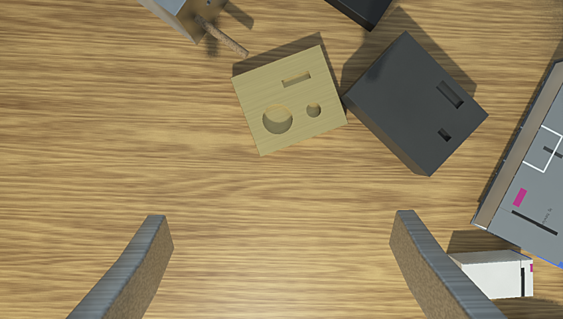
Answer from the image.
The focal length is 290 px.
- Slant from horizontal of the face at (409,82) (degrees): 0
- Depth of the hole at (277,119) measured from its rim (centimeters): 1.0
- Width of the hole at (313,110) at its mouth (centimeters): 1.2
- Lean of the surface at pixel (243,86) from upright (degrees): 90
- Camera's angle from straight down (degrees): 3
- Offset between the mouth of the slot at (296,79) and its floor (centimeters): 0.5
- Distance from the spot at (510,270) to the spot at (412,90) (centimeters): 17.2
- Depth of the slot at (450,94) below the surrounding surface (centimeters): 0.4
